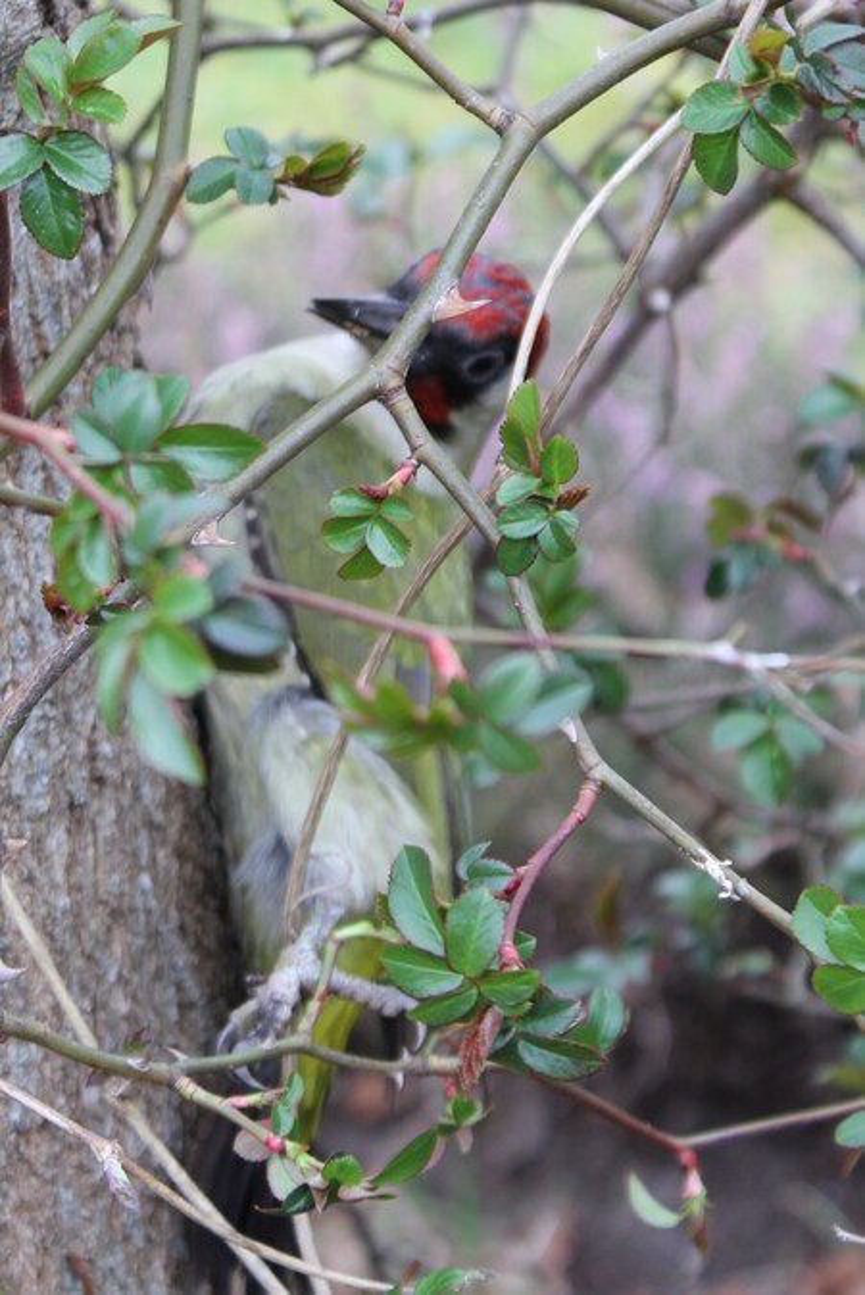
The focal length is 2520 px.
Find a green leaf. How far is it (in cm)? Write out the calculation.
Pixel: (416, 900)
Edges: (404, 846), (427, 952)
Span in pixels = sqrt((427 - 404)**2 + (952 - 846)**2) = 108 px
Actual span ~ 2.2 cm
Distance from the camera = focal length * actual span / span in pixels = 2520 * 2.2 / 108 = 51.3 cm
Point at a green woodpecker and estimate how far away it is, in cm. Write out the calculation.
Pixel: (293, 698)
Edges: (308, 1136), (431, 252)
Span in pixels = sqrt((431 - 308)**2 + (1136 - 252)**2) = 893 px
Actual span ~ 27.2 cm
Distance from the camera = focal length * actual span / span in pixels = 2520 * 27.2 / 893 = 76.8 cm
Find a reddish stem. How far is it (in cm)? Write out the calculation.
Pixel: (541, 865)
Edges: (502, 967), (593, 779)
Span in pixels = sqrt((593 - 502)**2 + (967 - 779)**2) = 209 px
Actual span ~ 4.1 cm
Distance from the camera = focal length * actual span / span in pixels = 2520 * 4.1 / 209 = 49.4 cm
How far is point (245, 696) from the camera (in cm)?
75.3
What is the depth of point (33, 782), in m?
0.60
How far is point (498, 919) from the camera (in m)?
0.49
